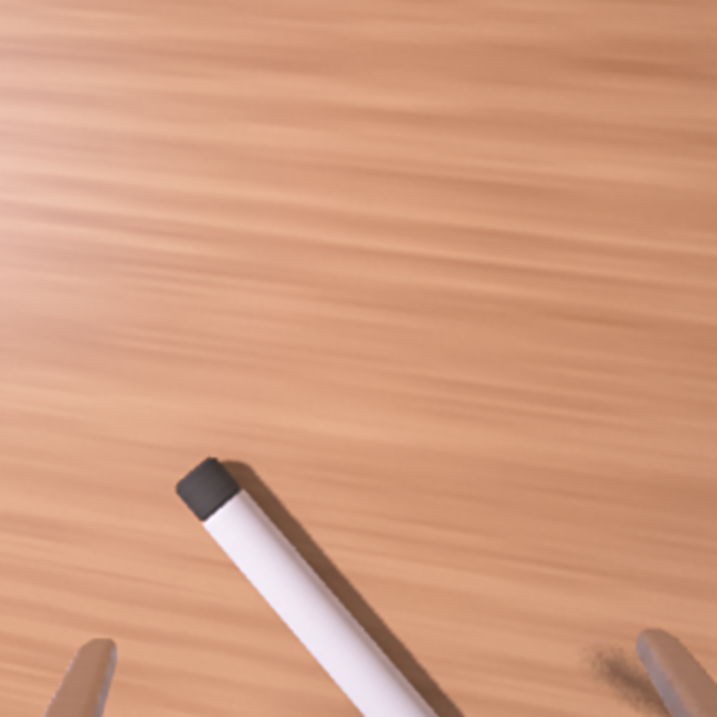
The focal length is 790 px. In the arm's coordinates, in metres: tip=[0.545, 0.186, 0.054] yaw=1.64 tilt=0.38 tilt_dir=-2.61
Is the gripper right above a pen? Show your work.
Pen: at (313, 613)
Going straight down, the gripper lands at: (399, 514)
Error right in the image ≈ -0.015 m
Error up in the image ≈ -0.017 m
Image right, in the arm's axes = (cos(yaw), sin(yaw)) = (cos(1.64), sin(1.64)) = (-0.069, 0.998)
Image up, in the arm's axes = (-sin(yaw), cos(yaw)) = (-0.998, -0.069)
Move = error right × image right + error up × image up = -0.015 × (-0.069, 0.998) + (-0.017) × (-0.998, -0.069) = (0.018, -0.014) m
Target = tip + move = (0.545, 0.186) + (0.018, -0.014) = (0.563, 0.172) m
Distance to move = √(0.018² + (-0.014)²) = 0.023 m
Lined up (within 0.02 m)? 0.023 ≥ 0.02, so no
